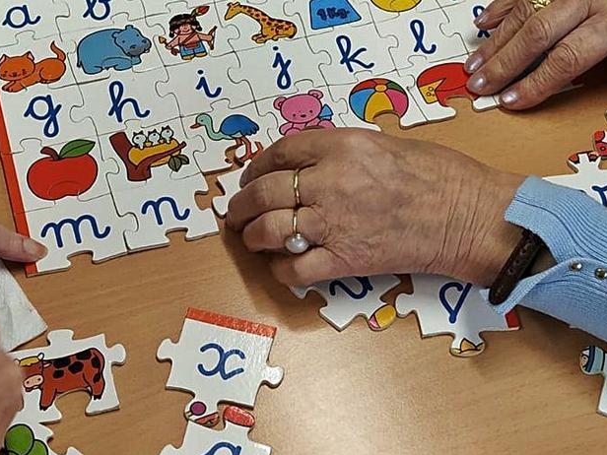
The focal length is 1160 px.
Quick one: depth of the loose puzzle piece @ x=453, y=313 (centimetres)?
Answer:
About 60.7 cm from the camera.
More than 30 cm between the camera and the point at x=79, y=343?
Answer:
yes
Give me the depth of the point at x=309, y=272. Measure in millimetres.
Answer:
Roughly 600 mm.
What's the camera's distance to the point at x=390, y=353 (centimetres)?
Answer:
Close to 59.6 cm.
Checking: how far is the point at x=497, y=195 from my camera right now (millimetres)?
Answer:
Estimated at 608 mm.
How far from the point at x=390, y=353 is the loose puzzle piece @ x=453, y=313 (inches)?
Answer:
It's about 1.6 in.
